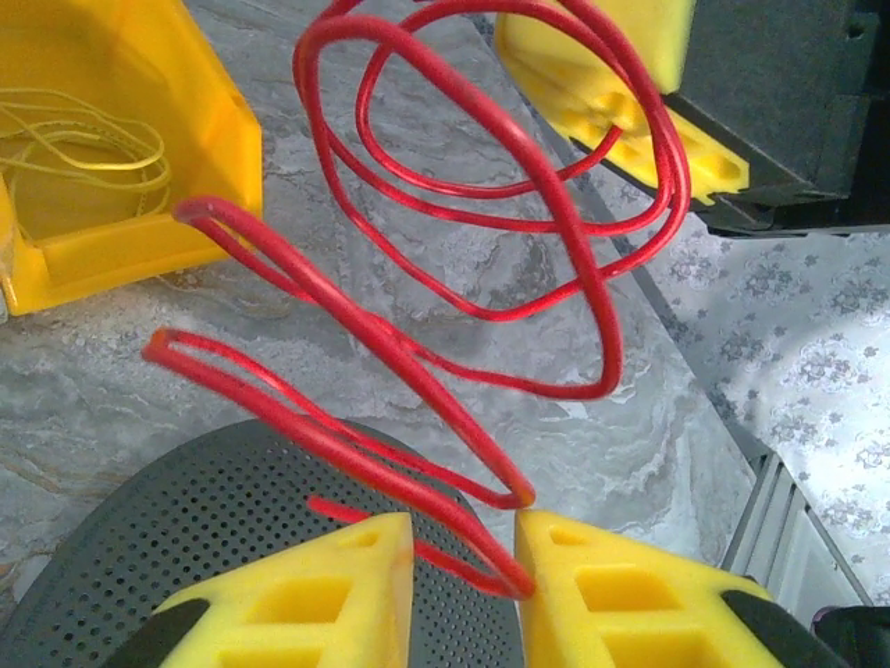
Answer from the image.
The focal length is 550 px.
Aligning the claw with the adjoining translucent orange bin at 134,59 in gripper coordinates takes 18.2 cm to the left and 8.1 cm up.
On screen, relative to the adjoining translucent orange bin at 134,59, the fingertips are lower.
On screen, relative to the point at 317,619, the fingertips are higher.
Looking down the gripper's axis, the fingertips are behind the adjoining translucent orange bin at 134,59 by 26.8 cm.
